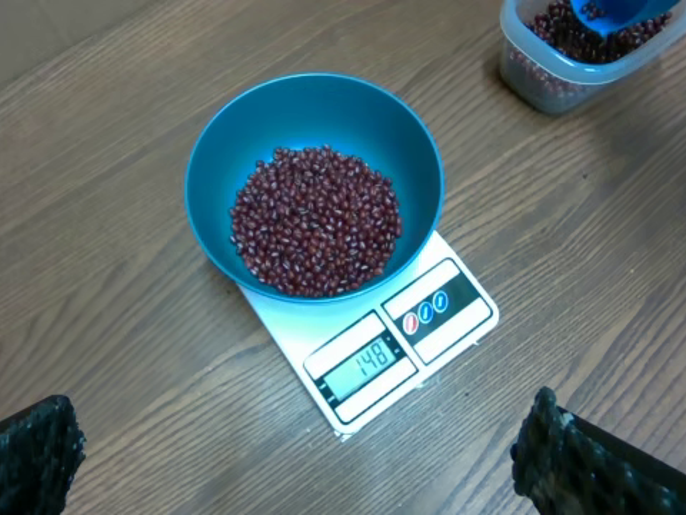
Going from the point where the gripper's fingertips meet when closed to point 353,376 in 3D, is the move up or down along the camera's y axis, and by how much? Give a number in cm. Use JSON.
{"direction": "down", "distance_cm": 5.3}

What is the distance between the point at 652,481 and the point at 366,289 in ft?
0.712

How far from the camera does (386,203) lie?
35.1 cm

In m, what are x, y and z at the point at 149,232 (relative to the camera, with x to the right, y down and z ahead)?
(-0.170, -0.022, 0.395)

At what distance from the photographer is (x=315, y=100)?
34.4 centimetres

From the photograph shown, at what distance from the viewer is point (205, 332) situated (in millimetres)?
364

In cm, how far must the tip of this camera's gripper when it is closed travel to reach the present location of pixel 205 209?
24.5

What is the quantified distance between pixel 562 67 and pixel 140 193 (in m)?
0.368

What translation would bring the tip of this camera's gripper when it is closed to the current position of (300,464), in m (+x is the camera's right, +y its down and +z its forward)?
(-0.022, 0.115, 0.237)

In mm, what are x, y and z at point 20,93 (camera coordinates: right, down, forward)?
(-331, -168, 448)

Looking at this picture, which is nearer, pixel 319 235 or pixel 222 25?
pixel 319 235

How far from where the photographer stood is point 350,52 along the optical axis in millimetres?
471

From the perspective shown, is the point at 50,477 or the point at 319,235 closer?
the point at 50,477

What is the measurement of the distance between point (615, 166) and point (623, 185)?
0.74 inches

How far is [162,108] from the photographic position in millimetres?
444

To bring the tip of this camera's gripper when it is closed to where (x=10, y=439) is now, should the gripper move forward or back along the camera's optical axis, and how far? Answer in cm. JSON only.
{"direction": "back", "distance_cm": 2.5}

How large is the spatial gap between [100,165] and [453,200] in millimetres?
325

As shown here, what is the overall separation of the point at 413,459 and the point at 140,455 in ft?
0.654

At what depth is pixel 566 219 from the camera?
0.407m

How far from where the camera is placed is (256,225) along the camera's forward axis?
1.115 ft

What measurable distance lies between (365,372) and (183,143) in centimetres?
26.8

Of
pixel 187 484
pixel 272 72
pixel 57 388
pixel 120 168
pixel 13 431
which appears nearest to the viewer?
pixel 13 431

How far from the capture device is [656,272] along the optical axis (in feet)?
1.284

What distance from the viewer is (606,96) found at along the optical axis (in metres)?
0.454

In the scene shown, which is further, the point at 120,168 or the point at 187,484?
the point at 120,168

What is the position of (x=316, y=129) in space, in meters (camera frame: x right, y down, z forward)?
(-0.021, -0.100, 0.365)

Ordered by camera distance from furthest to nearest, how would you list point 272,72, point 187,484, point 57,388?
point 272,72, point 57,388, point 187,484
